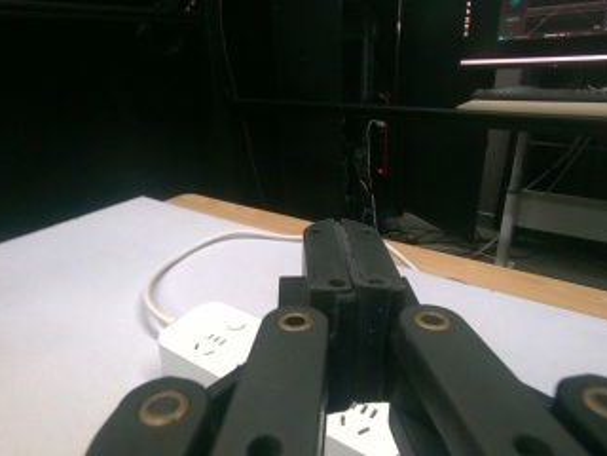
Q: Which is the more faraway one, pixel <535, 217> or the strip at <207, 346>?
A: pixel <535, 217>
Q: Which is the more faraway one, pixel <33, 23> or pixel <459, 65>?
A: pixel <459, 65>
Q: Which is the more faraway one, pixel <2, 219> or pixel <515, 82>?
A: pixel <515, 82>
